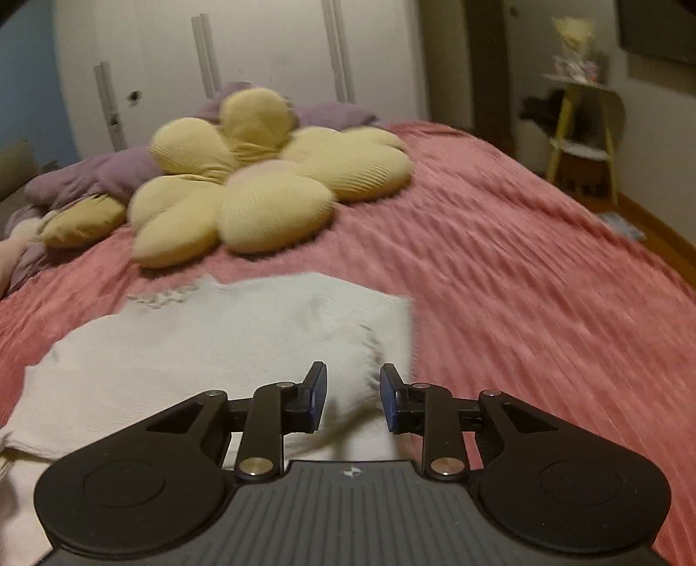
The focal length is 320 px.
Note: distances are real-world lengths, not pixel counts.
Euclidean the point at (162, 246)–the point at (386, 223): 295 mm
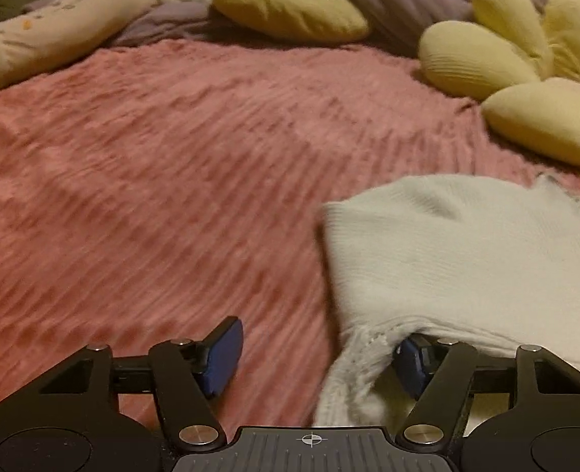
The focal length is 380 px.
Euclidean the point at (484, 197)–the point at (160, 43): 589 mm
